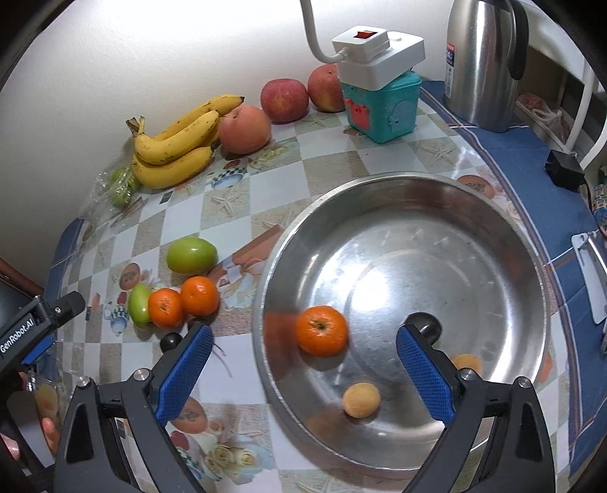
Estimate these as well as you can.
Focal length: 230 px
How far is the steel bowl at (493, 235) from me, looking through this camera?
The depth is 0.151 m.
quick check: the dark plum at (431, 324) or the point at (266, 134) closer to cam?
The nearer one is the dark plum at (431, 324).
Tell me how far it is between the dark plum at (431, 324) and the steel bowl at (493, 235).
Roughly 0.104 m.
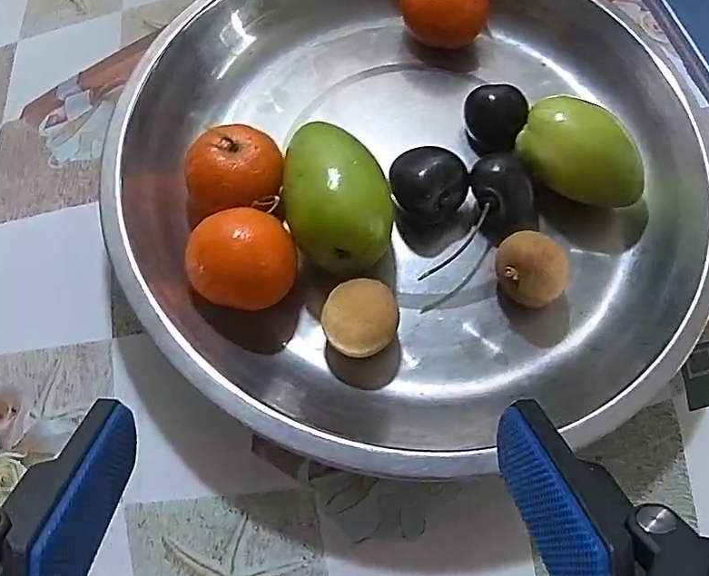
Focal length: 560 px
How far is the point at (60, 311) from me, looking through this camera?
The depth is 0.197 m.
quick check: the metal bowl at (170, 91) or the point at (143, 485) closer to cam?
The nearer one is the point at (143, 485).
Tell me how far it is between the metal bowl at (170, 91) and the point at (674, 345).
Roughly 0.208 m.
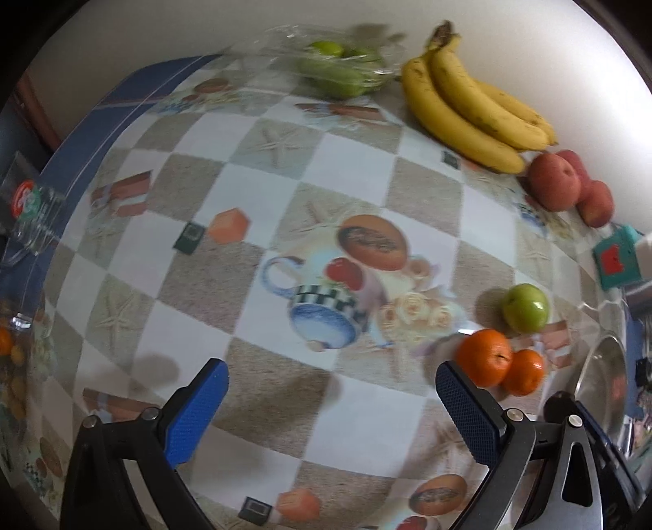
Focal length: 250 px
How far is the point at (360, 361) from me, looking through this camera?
The depth is 0.151 m.
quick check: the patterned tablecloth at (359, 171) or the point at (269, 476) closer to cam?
The nearer one is the point at (269, 476).
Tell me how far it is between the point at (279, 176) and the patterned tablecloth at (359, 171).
Roughly 0.064 m.
